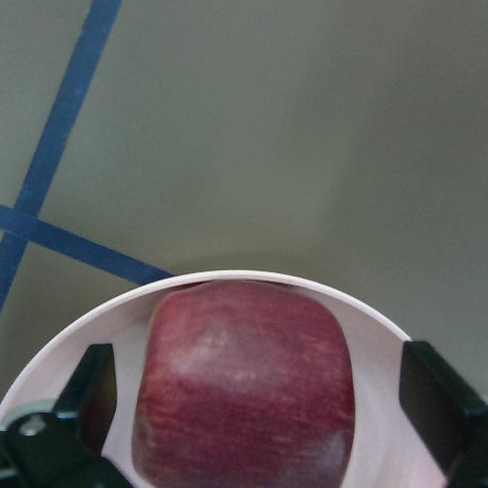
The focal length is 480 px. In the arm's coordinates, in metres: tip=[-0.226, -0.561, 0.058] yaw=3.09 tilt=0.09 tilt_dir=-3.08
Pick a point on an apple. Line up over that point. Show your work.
Apple: at (246, 401)
Spot straight below the gripper: (255, 357)
Error right in the image ~ -0.007 m
Error up in the image ~ 0.002 m
Image right, in the arm's axes = (cos(yaw), sin(yaw)) = (cos(3.09), sin(3.09)) = (-0.999, 0.052)
Image up, in the arm's axes = (-sin(yaw), cos(yaw)) = (-0.052, -0.999)
Move = error right * image right + error up * image up = -0.007 * (-0.999, 0.052) + 0.002 * (-0.052, -0.999) = (0.007, -0.002) m
Target = tip + move = (-0.226, -0.561) + (0.007, -0.002) = (-0.219, -0.563) m
Distance to move = sqrt(0.007**2 + (-0.002)**2) = 0.007 m
Lined up before the move (within 0.02 m)? 0.007 < 0.02, so yes
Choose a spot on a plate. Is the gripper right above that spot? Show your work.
Plate: at (390, 456)
Spot straight below the gripper: (255, 357)
Error right in the image ~ 0.065 m
Error up in the image ~ -0.068 m
Image right, in the arm's axes = (cos(yaw), sin(yaw)) = (cos(3.09), sin(3.09)) = (-0.999, 0.052)
Image up, in the arm's axes = (-sin(yaw), cos(yaw)) = (-0.052, -0.999)
Move = error right * image right + error up * image up = 0.065 * (-0.999, 0.052) + (-0.068) * (-0.052, -0.999) = (-0.061, 0.071) m
Target = tip + move = (-0.226, -0.561) + (-0.061, 0.071) = (-0.287, -0.490) m
Distance to move = sqrt((-0.061)**2 + 0.071**2) = 0.094 m
Lined up (within 0.02 m)? 0.094 >= 0.02, so no
